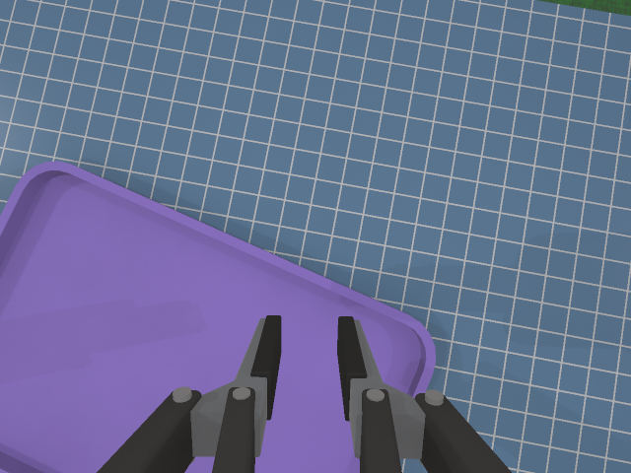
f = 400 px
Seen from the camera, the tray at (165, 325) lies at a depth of 0.205 metres.
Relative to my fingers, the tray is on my left.
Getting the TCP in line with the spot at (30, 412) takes 0.142 metres left and 0.060 metres down.
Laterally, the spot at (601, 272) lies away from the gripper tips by 0.151 metres right.
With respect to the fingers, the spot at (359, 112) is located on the right.
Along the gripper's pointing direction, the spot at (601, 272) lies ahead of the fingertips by 0.054 metres.
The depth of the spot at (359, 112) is 0.216 metres.
